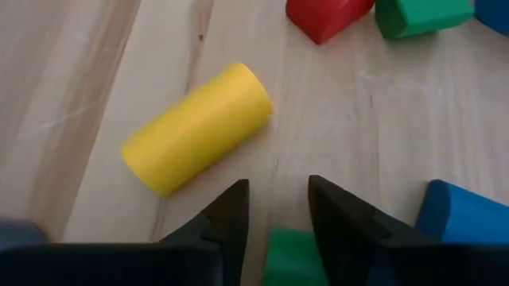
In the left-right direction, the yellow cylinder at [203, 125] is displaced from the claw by 2.8 centimetres to the left.
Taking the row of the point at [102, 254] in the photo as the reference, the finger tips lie above it.
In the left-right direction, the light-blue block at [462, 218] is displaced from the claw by 4.9 centimetres to the right.
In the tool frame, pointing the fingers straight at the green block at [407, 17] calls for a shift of 4.8 centimetres to the right and 6.7 centimetres up.
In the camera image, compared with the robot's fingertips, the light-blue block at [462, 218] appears lower.
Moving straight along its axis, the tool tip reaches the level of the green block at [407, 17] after 1.4 centimetres.
